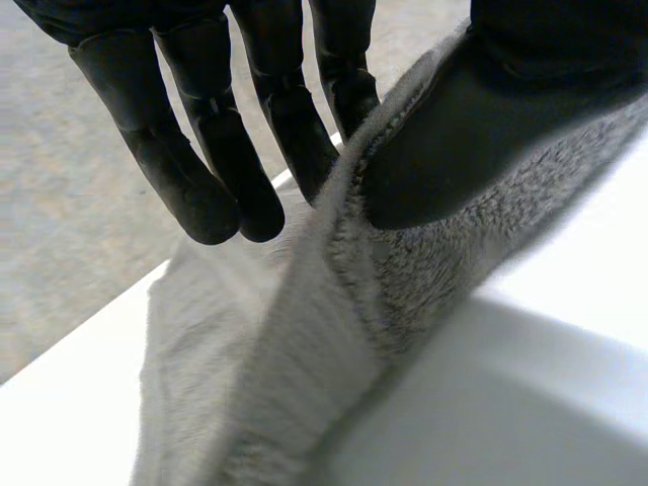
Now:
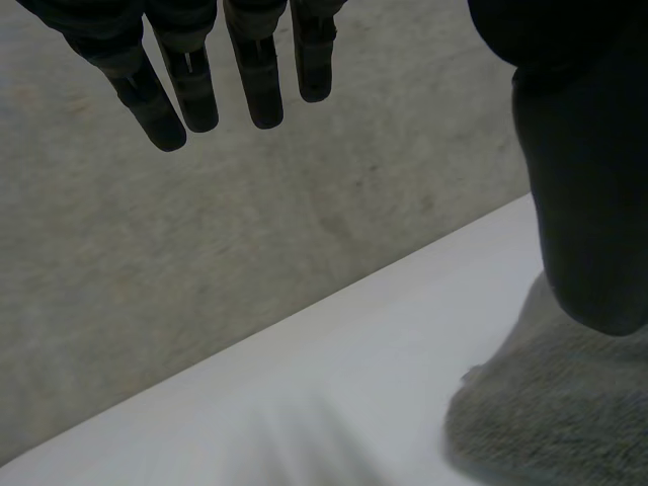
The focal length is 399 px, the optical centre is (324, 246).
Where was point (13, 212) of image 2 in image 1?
out of view
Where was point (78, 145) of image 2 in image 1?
out of view
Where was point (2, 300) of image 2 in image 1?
out of view
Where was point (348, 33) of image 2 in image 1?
out of view
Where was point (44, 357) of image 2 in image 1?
out of view
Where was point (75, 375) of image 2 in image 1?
out of view
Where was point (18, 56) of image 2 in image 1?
out of view
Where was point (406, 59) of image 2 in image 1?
out of view
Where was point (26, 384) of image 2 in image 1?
out of view
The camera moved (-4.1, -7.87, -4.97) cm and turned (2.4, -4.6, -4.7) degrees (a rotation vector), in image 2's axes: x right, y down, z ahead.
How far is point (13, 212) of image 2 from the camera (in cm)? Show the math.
Same point in image 1: out of view, so can't triangulate
Estimated depth: about 54.6 cm
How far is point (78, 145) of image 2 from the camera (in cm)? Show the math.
Same point in image 1: out of view, so can't triangulate
Estimated depth: about 56.2 cm
